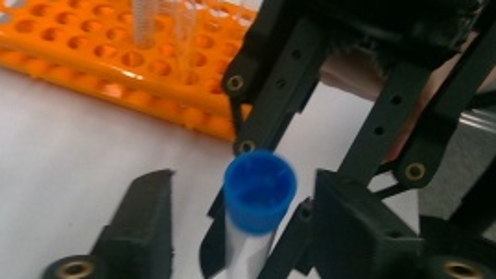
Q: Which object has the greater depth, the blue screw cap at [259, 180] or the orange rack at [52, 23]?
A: I'd go with the orange rack.
